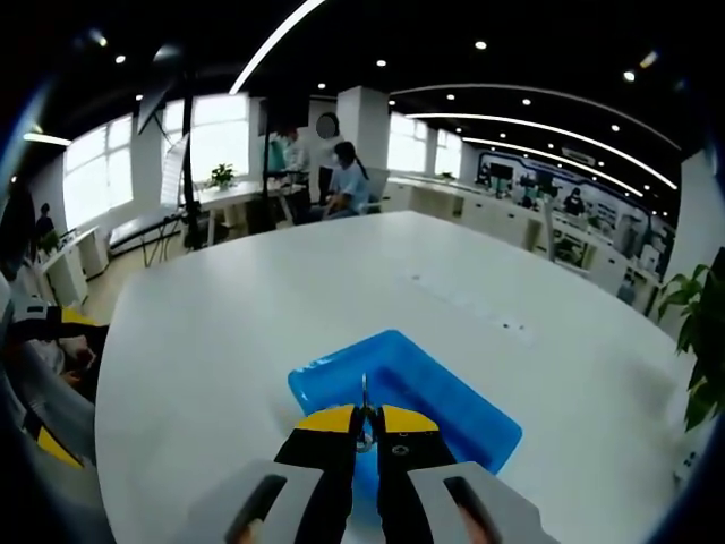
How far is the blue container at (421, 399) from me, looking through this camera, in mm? 222
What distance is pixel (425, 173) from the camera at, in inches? 207.7
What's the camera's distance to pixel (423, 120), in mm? 4579
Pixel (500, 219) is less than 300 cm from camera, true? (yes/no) Yes
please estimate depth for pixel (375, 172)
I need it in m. 2.039
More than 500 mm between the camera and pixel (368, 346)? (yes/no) No
